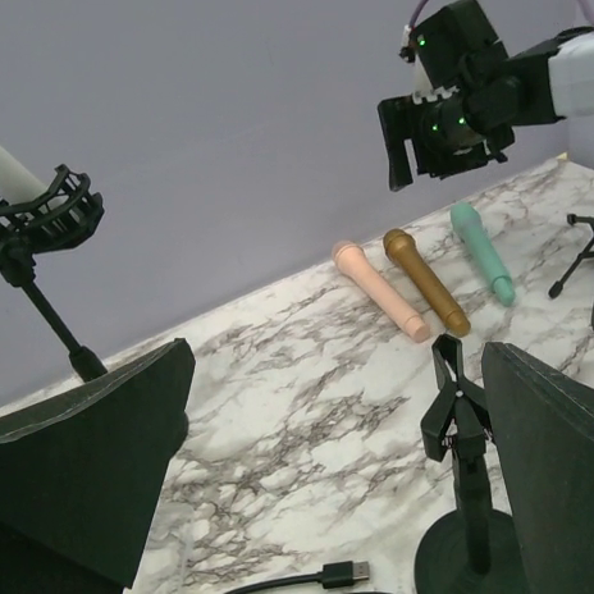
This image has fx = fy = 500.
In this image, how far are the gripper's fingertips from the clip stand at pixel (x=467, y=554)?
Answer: approx 0.318 metres
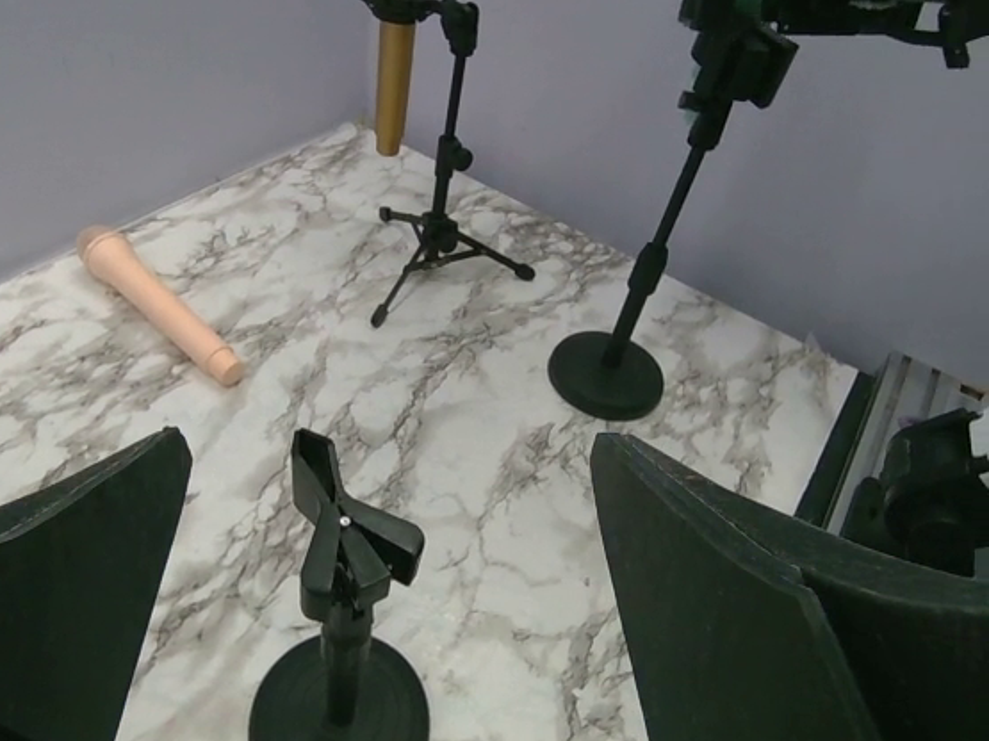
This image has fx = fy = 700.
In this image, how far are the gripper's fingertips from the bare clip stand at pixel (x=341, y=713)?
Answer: approx 0.312 metres
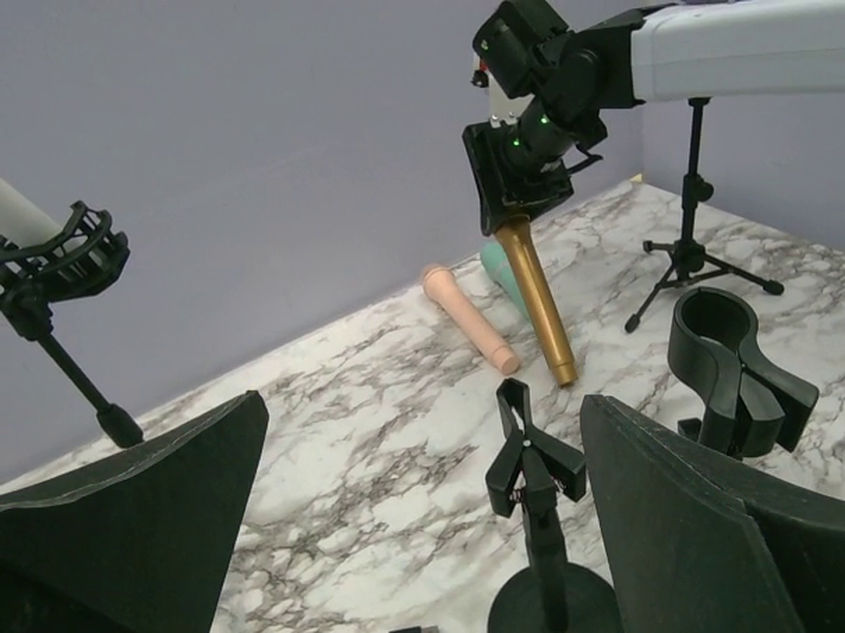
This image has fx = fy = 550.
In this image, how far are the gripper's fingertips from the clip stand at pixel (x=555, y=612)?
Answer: approx 0.303 metres
